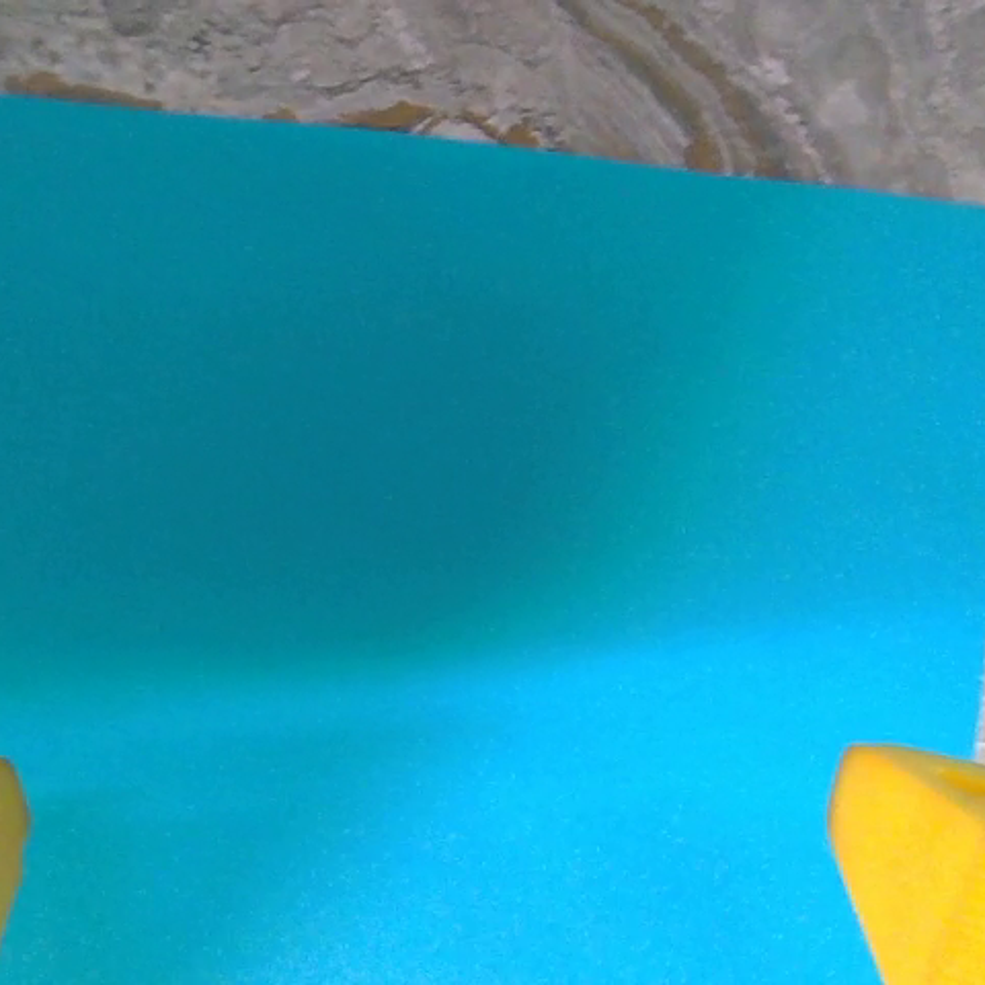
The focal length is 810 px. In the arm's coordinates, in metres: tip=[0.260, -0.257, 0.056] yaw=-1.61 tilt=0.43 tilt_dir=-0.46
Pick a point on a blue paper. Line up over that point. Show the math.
Blue paper: pixel (425, 542)
Going straight down, the gripper lands at: (375, 688)
Offset right in the image ≈ 0.008 m
Offset up in the image ≈ 0.024 m
Image right, in the arm's axes = (cos(yaw), sin(yaw)) = (cos(-1.61), sin(-1.61)) = (-0.039, -0.999)
Image up, in the arm's axes = (-sin(yaw), cos(yaw)) = (0.999, -0.039)
Move = offset right × image right + offset up × image up = 0.008 × (-0.039, -0.999) + 0.024 × (0.999, -0.039) = (0.024, -0.009) m
Target = tip + move = (0.260, -0.257) + (0.024, -0.009) = (0.284, -0.266) m
Length of the move = √(0.024² + (-0.009)²) = 0.026 m
Lined up already (within 0.02 m)? 0.026 ≥ 0.02, so no
